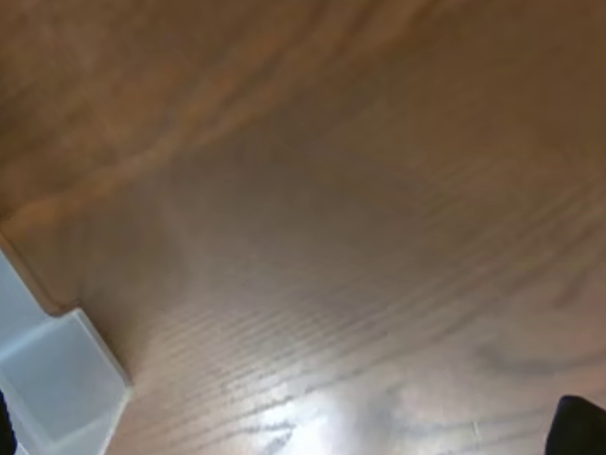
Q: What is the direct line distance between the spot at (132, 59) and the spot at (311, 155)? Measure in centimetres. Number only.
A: 11.4
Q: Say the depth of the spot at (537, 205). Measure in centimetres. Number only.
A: 31.9
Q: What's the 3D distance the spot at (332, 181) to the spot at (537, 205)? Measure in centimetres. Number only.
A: 11.4
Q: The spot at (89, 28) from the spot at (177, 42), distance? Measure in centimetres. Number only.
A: 5.1
